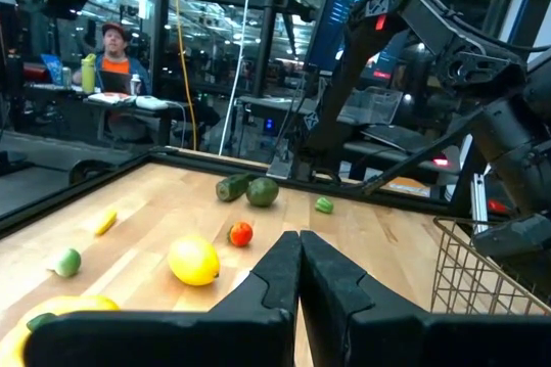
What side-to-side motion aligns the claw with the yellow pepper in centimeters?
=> left 15.3
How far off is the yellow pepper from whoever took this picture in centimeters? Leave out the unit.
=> 21.9
